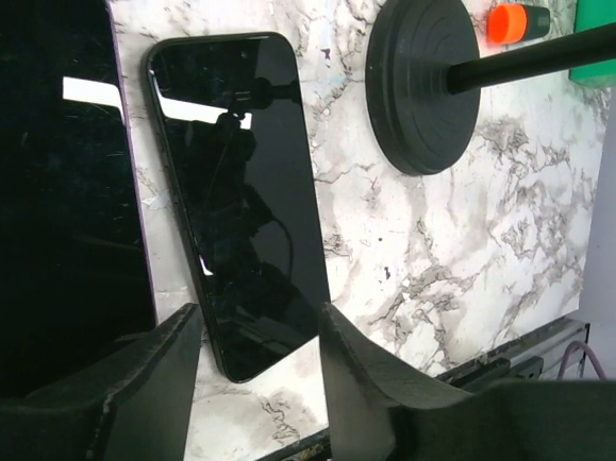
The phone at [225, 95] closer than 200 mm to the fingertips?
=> yes
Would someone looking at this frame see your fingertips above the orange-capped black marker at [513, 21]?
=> no
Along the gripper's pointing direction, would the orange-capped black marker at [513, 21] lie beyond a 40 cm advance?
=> no
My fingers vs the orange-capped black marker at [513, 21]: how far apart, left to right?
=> 18.2 cm right
